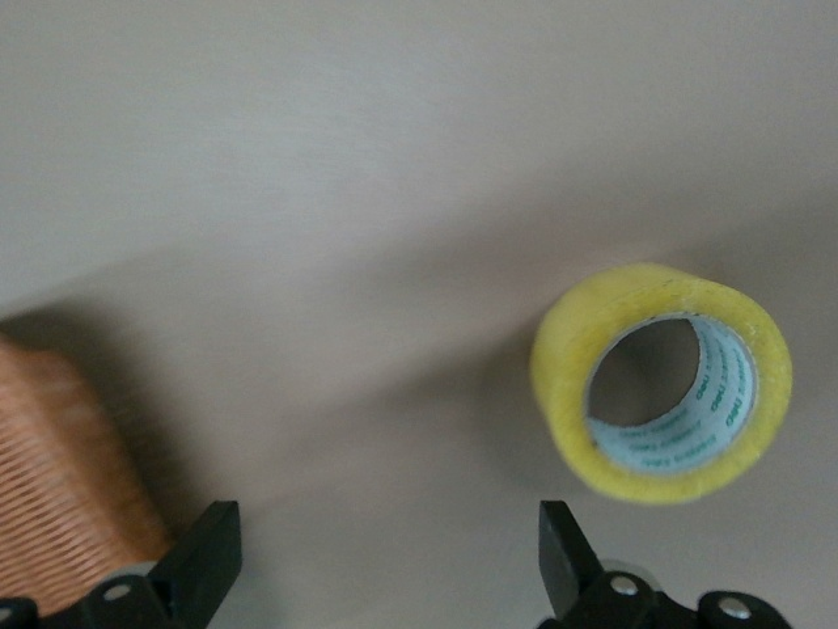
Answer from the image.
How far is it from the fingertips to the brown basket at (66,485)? 15.6 centimeters.
